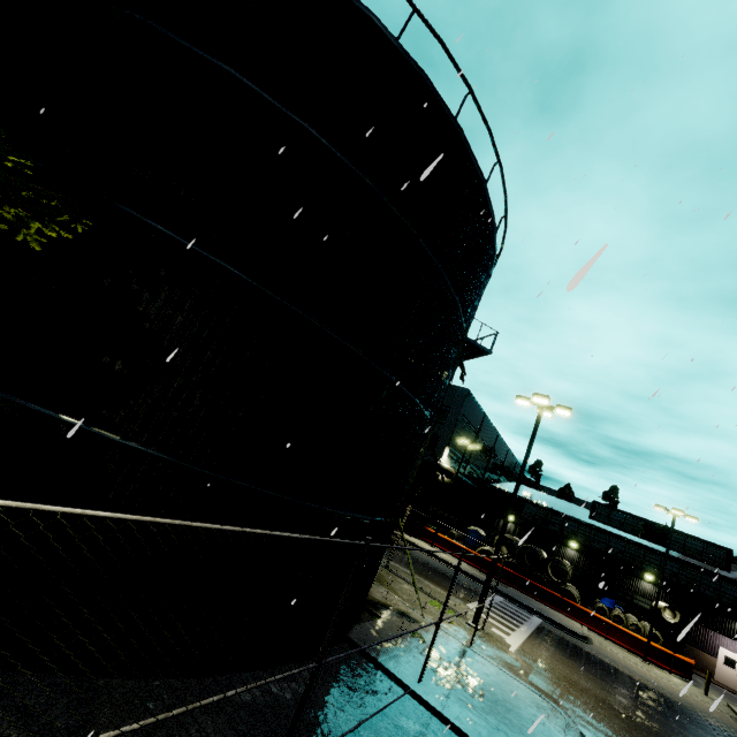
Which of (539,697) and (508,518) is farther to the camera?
(508,518)

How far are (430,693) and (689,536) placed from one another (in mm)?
39562

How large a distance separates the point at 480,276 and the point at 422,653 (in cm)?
1101

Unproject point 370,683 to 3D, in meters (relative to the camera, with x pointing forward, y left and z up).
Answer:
(7.83, -0.04, -6.69)

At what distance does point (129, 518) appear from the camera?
255 centimetres

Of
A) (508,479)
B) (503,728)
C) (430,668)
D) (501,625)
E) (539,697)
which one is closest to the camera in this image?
(503,728)

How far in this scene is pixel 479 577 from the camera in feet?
88.6

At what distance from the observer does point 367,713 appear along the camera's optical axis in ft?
22.5

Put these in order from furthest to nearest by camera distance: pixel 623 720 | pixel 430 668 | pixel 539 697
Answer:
pixel 623 720 → pixel 539 697 → pixel 430 668

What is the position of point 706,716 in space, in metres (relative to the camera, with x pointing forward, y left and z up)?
(17.89, -16.41, -16.91)

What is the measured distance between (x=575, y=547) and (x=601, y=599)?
20.9ft

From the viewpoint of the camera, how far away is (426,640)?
11.0m

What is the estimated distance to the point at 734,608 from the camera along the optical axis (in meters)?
29.2

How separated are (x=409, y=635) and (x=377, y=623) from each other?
1.09 m

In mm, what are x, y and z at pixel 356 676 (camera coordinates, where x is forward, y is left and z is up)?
(7859, 258, -6570)

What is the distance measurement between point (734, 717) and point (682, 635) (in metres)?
30.4

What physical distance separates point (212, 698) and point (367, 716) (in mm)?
4807

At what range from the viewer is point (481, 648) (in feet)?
42.4

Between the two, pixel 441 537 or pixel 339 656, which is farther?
pixel 441 537

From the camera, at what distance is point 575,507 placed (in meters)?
44.5

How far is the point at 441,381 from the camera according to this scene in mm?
11062

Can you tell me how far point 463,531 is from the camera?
46500 millimetres

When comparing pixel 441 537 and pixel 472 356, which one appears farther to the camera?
pixel 441 537
